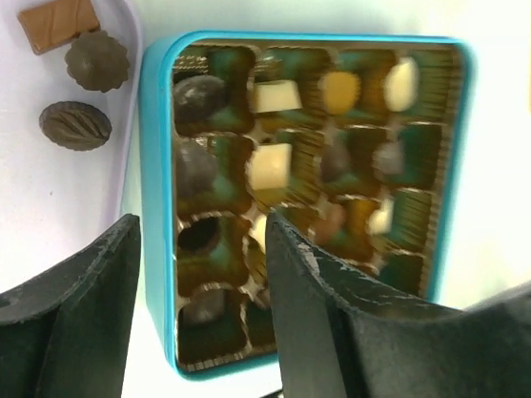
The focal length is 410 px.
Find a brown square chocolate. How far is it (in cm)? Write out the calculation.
Location: (53, 21)
Edge pixels: (27, 34), (93, 7)
Span in the image = √((93 - 27)² + (34 - 7)²) = 71 px
Real span ≈ 3.3 cm
Distance from the camera = focal length · real span / span in the image = 410 · 3.3 / 71 = 19.1 cm
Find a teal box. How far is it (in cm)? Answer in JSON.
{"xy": [214, 276], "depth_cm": 23.2}
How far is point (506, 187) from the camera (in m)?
0.352
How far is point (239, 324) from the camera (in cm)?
24.6
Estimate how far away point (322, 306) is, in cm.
7.4
